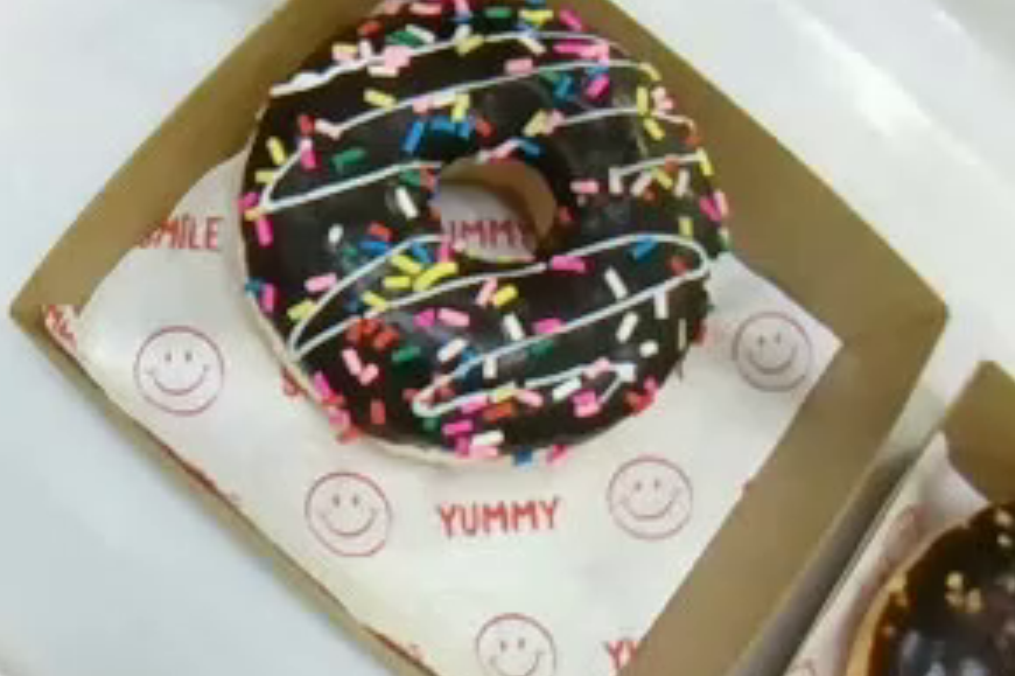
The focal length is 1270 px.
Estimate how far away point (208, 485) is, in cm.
22.8
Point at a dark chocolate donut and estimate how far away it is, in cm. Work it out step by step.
Pixel: (442, 348)
Endpoints: (376, 15), (585, 435)
Size in the image = sqrt((585 - 376)^2 + (435 - 15)^2) = 469 px
Physical size: about 8.8 cm
Distance = focal length * physical size / size in the image = 1270 * 8.8 / 469 = 23.8 cm
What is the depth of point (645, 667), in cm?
24.5
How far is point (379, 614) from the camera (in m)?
0.241
